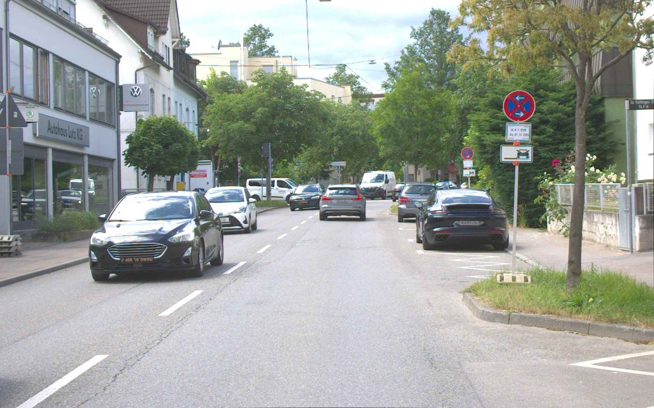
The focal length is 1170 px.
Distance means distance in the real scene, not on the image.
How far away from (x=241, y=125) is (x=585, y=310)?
2614 inches

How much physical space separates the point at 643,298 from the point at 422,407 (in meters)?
5.52

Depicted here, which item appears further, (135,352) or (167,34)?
(167,34)

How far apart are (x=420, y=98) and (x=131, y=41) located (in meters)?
14.7

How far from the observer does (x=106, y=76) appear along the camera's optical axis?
47.7 meters

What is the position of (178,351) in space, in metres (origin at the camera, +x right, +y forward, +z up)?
(-1.29, 10.36, -1.34)

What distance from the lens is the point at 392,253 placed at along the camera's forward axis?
969 inches

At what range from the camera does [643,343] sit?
10.9 metres

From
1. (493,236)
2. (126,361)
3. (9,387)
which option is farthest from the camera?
(493,236)

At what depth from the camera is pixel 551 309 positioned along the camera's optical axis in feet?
40.2

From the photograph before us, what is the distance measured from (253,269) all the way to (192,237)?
1394 millimetres

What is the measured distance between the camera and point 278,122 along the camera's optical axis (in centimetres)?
7897

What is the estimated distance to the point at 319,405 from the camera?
25.7ft

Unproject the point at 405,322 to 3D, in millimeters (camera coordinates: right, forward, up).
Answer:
(858, 12429, -1299)

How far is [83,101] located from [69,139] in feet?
9.78

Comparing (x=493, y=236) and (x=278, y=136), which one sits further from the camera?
(x=278, y=136)

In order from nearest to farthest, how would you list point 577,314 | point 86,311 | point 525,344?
1. point 525,344
2. point 577,314
3. point 86,311

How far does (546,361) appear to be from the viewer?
9786mm

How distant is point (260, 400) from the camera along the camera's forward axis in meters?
8.01

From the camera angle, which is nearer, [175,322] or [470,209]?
[175,322]

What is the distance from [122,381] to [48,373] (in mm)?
656

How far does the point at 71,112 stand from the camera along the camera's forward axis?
4162 cm

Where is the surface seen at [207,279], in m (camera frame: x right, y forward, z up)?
(-1.77, 17.72, -1.21)
